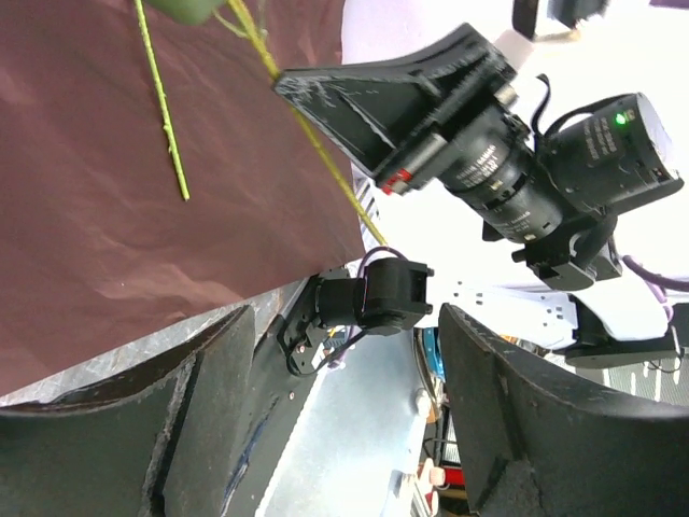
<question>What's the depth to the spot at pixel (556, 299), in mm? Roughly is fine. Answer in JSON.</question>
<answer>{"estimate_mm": 512}</answer>
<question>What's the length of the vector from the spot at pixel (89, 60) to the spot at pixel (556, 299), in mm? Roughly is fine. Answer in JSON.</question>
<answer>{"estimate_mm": 524}</answer>
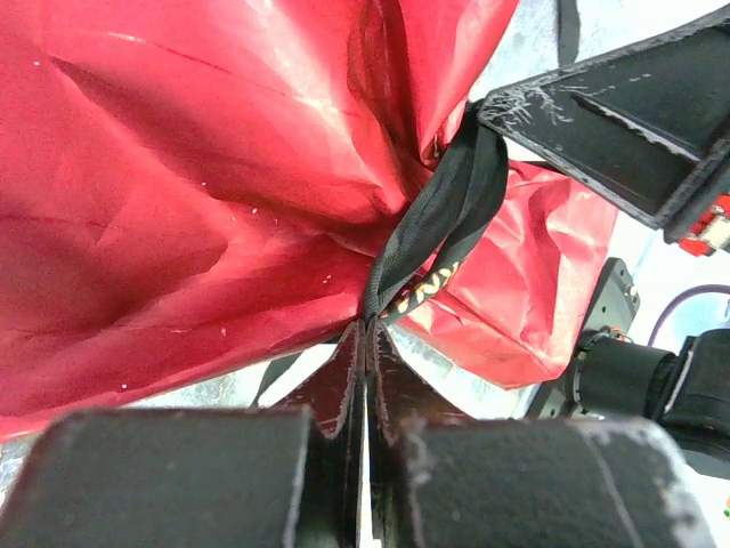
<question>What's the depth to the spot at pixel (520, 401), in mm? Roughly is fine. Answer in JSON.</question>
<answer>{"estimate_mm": 335}</answer>
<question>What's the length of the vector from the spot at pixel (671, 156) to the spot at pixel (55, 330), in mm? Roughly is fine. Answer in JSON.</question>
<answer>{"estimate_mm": 215}</answer>
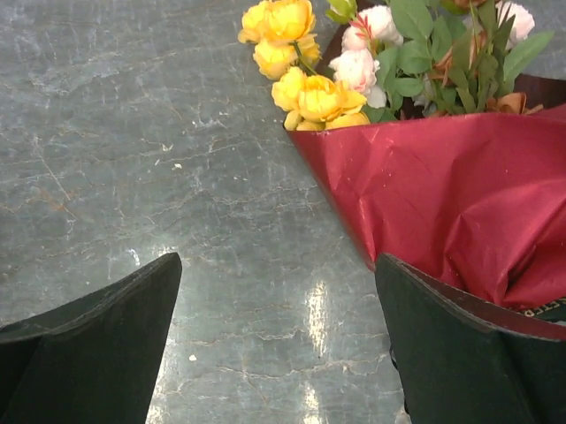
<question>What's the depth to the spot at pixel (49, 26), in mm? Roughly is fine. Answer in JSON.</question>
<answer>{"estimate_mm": 393}</answer>
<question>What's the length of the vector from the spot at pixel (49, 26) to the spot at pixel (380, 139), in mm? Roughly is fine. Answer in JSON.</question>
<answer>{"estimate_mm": 397}</answer>
